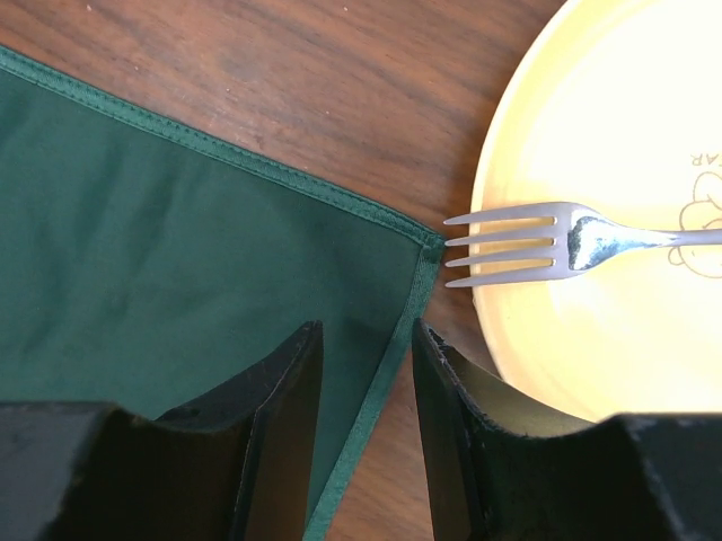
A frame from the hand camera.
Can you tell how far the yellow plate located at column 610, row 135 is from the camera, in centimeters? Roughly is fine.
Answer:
Roughly 15 centimeters
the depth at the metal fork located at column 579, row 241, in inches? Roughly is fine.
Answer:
Roughly 6 inches
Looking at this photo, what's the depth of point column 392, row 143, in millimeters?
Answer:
Roughly 164 millimeters
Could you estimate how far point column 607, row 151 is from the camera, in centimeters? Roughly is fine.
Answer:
Roughly 15 centimeters
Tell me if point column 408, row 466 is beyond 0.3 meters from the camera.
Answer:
No
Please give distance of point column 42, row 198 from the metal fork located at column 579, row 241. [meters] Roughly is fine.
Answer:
Roughly 0.20 meters
